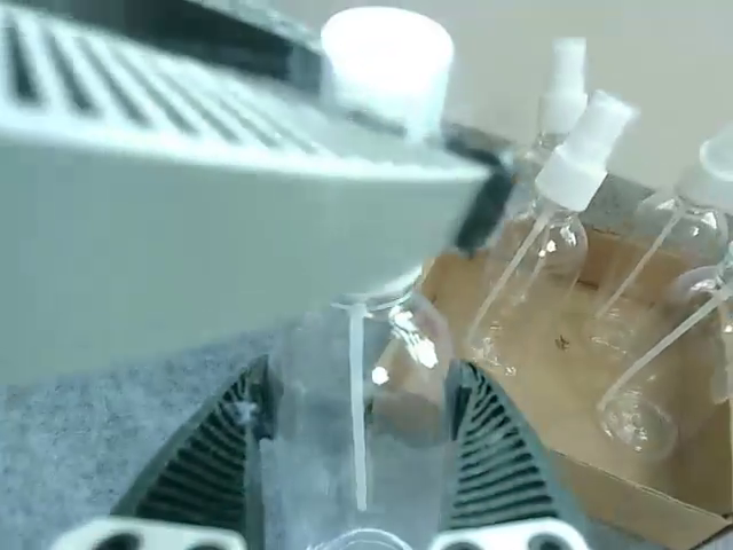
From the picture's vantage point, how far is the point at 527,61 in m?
0.417

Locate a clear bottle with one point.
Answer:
(355, 400)

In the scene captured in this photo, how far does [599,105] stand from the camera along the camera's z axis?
187 mm

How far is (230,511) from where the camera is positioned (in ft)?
0.271

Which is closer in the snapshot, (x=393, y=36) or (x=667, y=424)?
(x=393, y=36)

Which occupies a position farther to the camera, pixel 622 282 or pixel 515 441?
pixel 622 282

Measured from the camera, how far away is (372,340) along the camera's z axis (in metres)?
0.103

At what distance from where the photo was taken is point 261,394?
4.29 inches

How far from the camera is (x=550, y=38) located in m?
0.399

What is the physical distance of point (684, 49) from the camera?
0.359 m

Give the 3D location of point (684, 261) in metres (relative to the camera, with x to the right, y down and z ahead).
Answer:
(0.142, -0.006, 0.241)

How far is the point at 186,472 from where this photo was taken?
85 mm

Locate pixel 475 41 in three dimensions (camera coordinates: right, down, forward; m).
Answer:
(0.080, -0.193, 0.429)

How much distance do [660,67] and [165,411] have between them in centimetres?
39.2

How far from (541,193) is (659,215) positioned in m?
0.071

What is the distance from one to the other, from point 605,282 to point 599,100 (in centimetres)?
15.6

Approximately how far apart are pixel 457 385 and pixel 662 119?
0.367 m

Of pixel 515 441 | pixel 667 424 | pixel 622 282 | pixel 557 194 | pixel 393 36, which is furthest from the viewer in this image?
pixel 622 282
